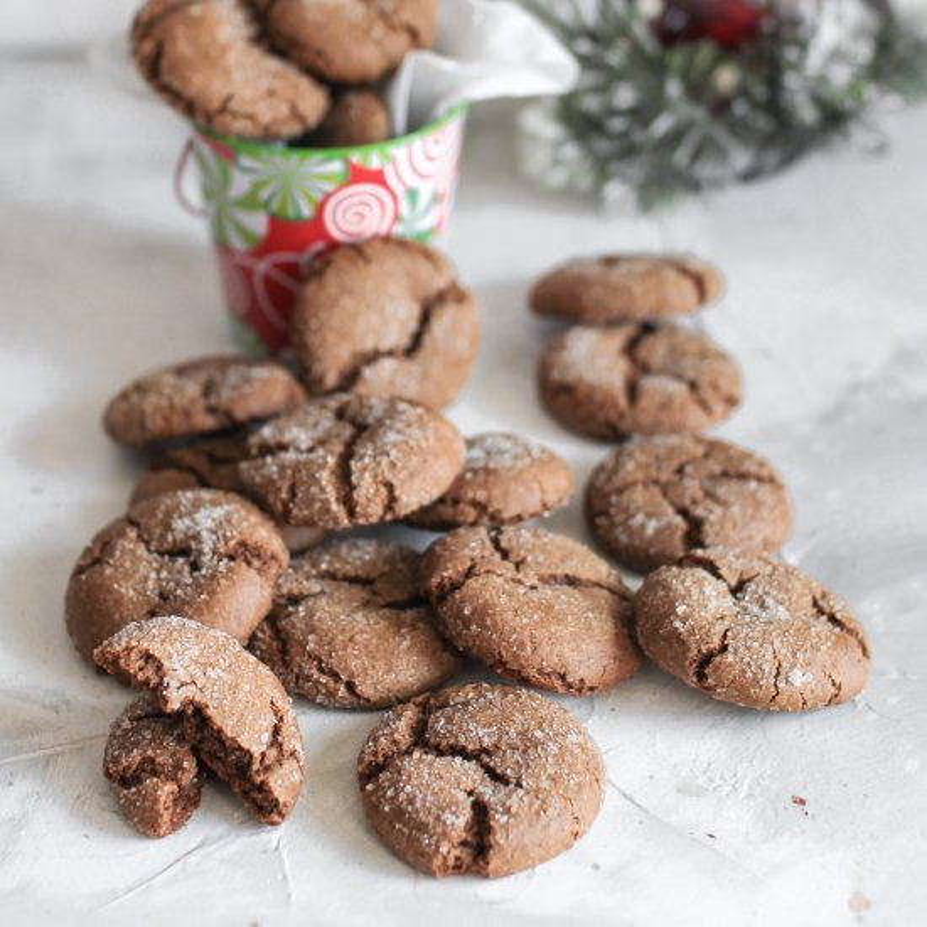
Input: How much distance separates the camera from the cracked cookie seen at x=479, y=781?
Output: 20.2 inches
Input: How much jaw opening does the cracked cookie seen at x=479, y=781 require?
Output: 2.6 inches
Input: What is the true 3D distance from the cracked cookie seen at x=479, y=781 to the broken cookie half seen at x=199, y=723?
Output: 3.0 inches
Input: Report the longest visible dimension of the holiday tin with swirl pattern.
Output: 3.5 inches
Input: What distance is the holiday tin with swirl pattern from the camera at?
Output: 24.9 inches
Input: depth of the broken cookie half seen at x=199, y=723
Output: 20.3 inches
